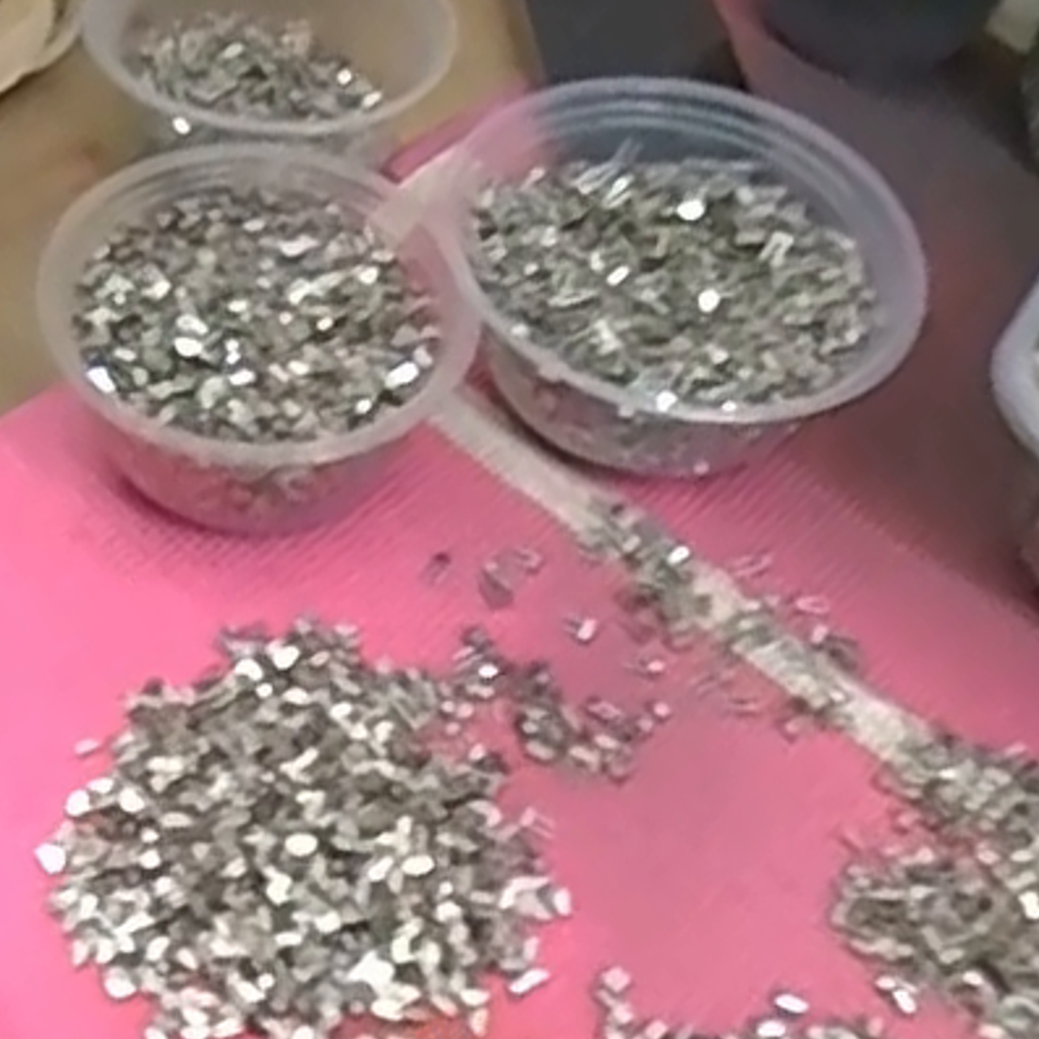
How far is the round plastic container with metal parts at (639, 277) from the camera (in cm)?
49.5
